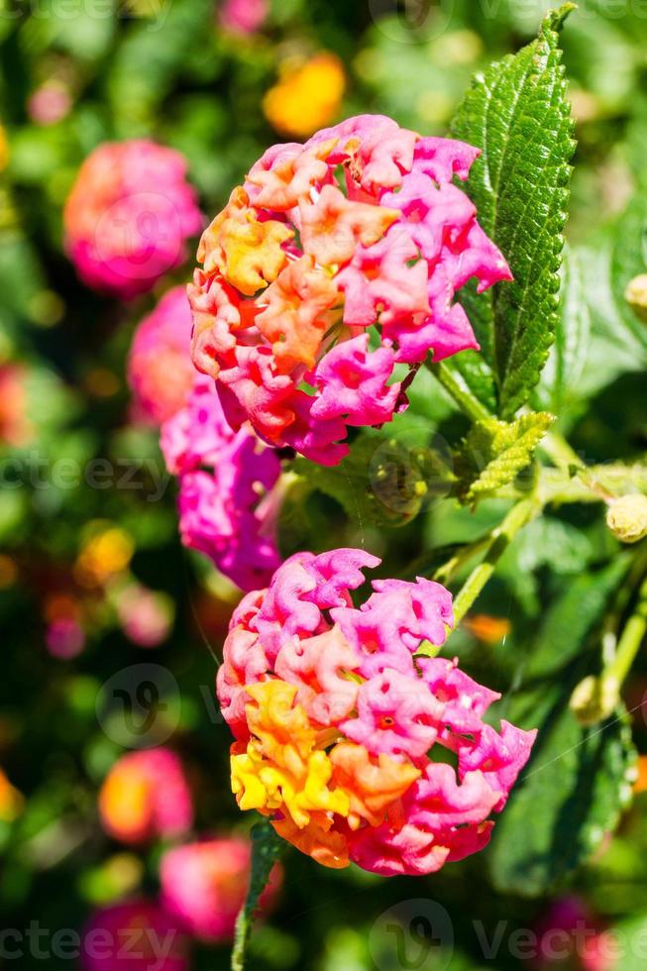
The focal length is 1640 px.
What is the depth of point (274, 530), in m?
0.17
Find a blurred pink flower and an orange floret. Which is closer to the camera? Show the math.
Blurred pink flower: at (129, 217), depth ~ 27.9 cm
Orange floret: at (298, 313), depth ~ 13.9 cm
Depths: 13.9 < 27.9
Closer: orange floret
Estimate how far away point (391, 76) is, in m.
0.30
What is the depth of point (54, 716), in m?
0.31
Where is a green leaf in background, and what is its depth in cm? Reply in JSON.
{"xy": [520, 203], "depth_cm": 14.9}
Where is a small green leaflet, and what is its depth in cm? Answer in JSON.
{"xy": [497, 453], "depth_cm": 15.3}
